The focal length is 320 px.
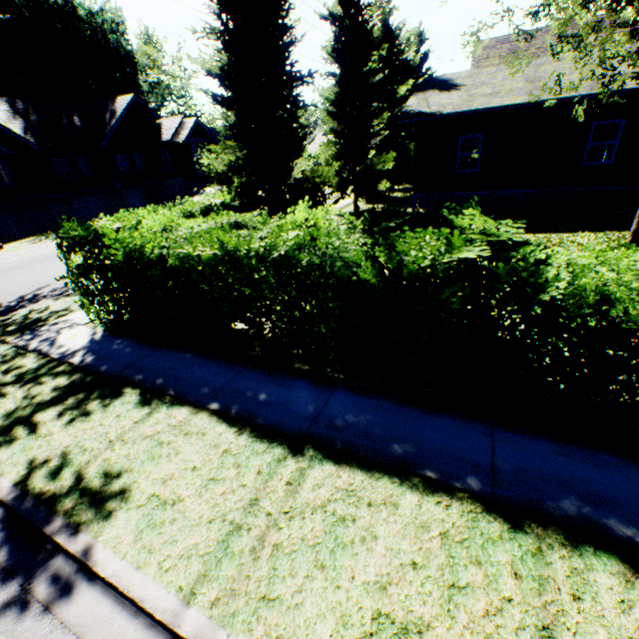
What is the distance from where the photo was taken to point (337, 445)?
4.08 m

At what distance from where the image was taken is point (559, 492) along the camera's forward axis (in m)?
3.30

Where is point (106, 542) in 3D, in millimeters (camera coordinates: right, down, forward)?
(-2176, 2278, 3262)

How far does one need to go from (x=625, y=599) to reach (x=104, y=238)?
909cm

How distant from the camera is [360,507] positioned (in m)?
3.34

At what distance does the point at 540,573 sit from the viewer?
271 centimetres

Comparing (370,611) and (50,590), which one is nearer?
(370,611)

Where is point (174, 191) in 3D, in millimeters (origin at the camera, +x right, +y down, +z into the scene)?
(-15914, -14055, 35000)

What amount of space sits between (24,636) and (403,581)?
3286 mm

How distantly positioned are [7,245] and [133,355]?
22282 mm

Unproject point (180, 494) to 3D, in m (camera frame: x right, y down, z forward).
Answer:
(-1.60, 2.01, 3.66)

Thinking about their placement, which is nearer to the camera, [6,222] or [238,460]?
[238,460]

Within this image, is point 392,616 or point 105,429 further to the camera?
point 105,429

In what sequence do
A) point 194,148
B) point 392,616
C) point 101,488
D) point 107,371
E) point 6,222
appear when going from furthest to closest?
point 194,148, point 6,222, point 107,371, point 101,488, point 392,616

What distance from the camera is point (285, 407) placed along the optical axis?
4.79m

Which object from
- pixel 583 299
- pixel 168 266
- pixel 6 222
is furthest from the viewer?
pixel 6 222

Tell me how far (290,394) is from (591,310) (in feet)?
12.9

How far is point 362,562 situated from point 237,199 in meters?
9.74

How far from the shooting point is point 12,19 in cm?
3459

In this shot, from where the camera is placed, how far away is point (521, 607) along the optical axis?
8.29 feet

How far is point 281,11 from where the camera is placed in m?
9.56

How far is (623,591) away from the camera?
255 centimetres

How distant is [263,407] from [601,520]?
158 inches
